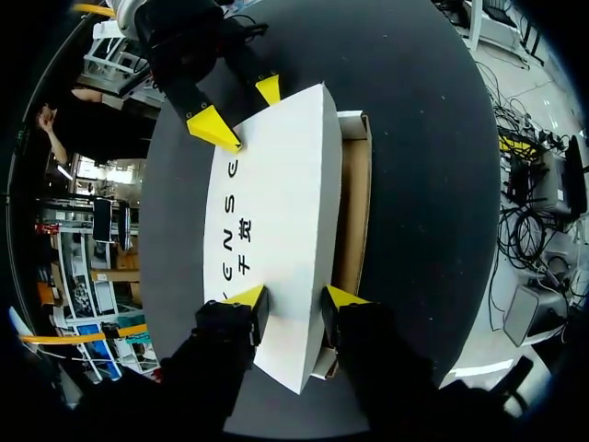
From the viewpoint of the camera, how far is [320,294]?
100 mm

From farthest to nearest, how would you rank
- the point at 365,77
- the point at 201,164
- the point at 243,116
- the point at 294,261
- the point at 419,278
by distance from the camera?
the point at 201,164 → the point at 243,116 → the point at 365,77 → the point at 419,278 → the point at 294,261

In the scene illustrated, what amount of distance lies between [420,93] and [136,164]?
12.680ft

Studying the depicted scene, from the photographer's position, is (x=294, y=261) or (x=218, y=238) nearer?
(x=294, y=261)

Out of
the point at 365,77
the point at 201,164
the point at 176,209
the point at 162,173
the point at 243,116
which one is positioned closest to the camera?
the point at 365,77

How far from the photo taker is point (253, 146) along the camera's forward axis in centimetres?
13.0

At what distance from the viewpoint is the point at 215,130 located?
0.108 m

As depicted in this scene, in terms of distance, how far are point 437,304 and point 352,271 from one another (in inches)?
3.05

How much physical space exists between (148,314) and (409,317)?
627 millimetres

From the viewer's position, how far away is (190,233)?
0.831 feet

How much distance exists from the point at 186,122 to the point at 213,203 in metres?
0.072

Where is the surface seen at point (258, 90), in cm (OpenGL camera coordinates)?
(-2.6, 8.5, -11.0)

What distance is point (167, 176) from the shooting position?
311mm

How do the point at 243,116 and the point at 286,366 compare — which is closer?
the point at 286,366

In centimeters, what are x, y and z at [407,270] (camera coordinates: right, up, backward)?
(8.3, -4.0, -12.4)

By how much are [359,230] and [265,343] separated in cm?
10.4

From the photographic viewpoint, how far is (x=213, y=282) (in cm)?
14.5

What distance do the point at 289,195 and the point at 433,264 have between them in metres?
0.116

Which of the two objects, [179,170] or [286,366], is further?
[179,170]

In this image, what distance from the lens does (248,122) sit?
0.448 feet

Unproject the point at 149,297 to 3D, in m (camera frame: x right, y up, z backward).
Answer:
(-0.388, -0.216, -0.373)

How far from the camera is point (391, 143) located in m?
0.133

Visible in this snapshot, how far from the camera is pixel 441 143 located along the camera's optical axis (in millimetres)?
113
